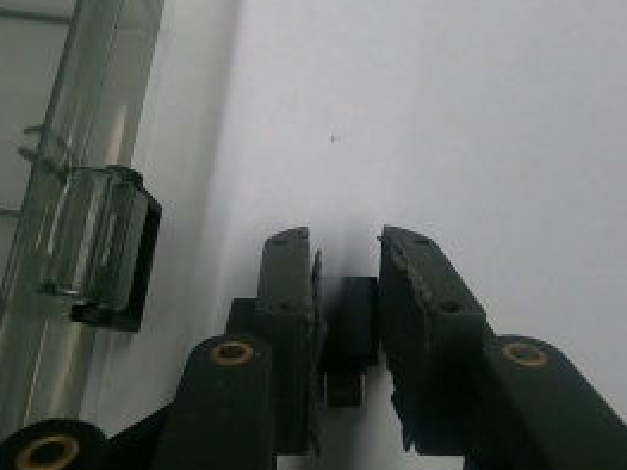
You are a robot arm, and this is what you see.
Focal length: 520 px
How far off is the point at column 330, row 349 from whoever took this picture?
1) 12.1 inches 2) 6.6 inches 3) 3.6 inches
3)

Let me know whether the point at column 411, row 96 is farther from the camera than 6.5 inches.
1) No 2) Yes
1)

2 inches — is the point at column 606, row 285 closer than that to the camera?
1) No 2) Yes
1)

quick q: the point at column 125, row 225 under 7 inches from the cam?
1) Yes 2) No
1)

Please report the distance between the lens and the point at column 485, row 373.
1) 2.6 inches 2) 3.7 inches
1)

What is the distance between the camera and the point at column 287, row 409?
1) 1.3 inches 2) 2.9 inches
2)

